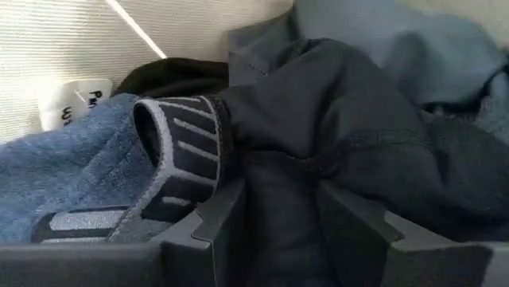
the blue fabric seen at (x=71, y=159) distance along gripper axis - 0.011m
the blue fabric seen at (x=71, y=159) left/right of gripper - left
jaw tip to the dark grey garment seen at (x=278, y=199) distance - 0.006m
